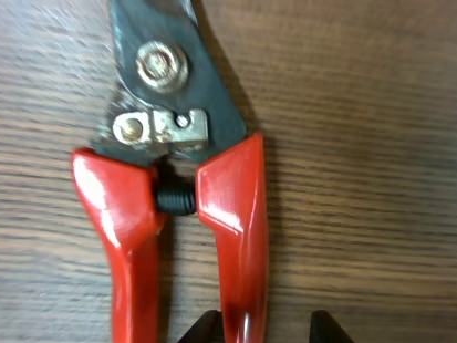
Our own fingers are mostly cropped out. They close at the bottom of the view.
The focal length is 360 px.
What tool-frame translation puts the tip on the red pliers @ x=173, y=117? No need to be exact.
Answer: Go 2 cm to the left, 5 cm up and 2 cm forward.
